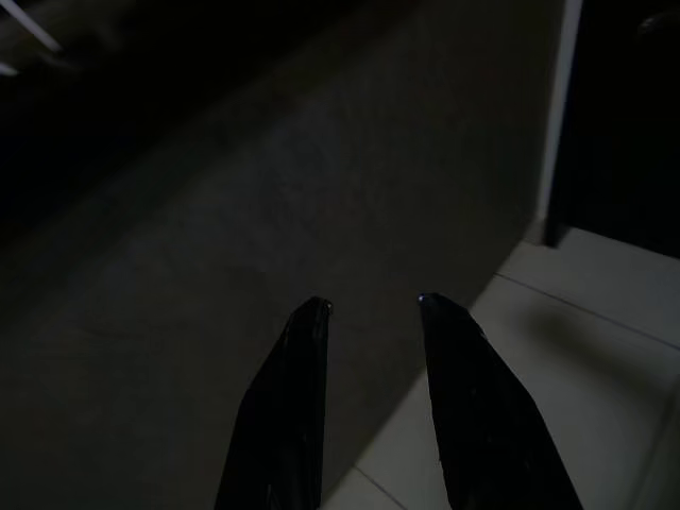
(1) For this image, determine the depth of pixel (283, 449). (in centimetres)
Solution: From where the picture was taken, pixel (283, 449) is about 6.5 cm away.
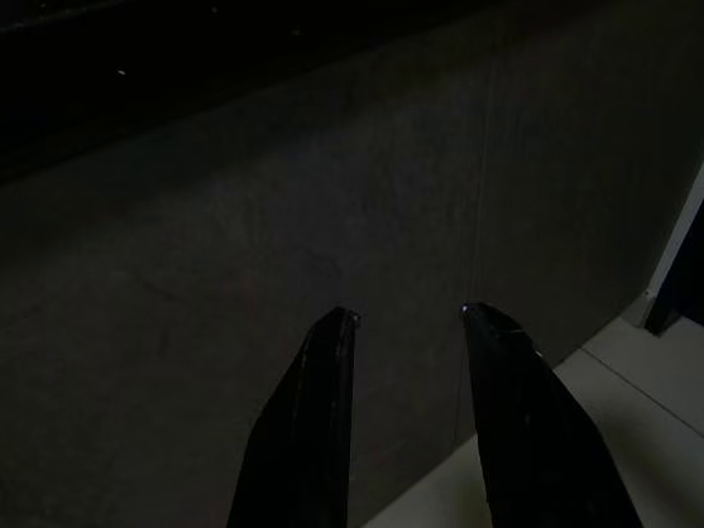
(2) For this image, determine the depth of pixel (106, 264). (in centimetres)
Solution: From where the picture was taken, pixel (106, 264) is about 27.9 cm away.
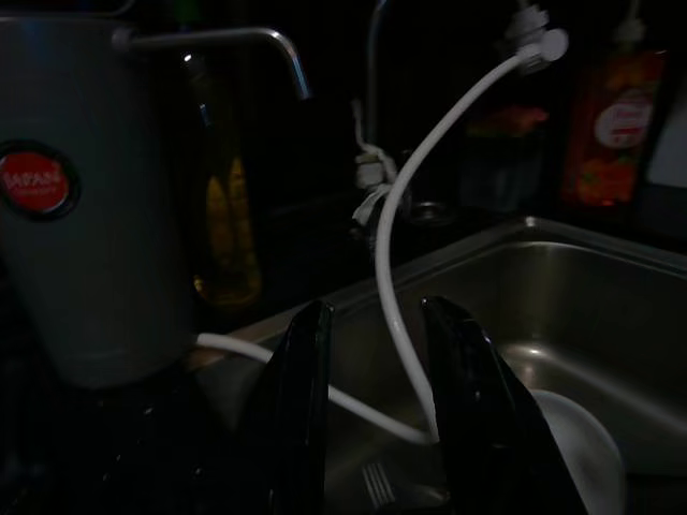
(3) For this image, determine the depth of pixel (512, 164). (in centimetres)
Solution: From where the picture was taken, pixel (512, 164) is about 57.5 cm away.
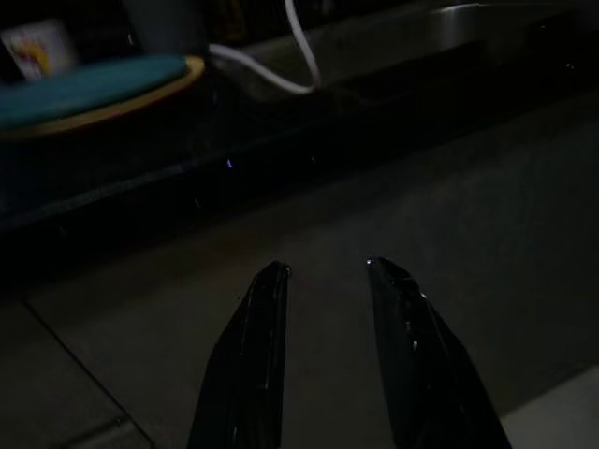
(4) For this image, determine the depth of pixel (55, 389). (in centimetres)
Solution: From where the picture was taken, pixel (55, 389) is about 30.7 cm away.
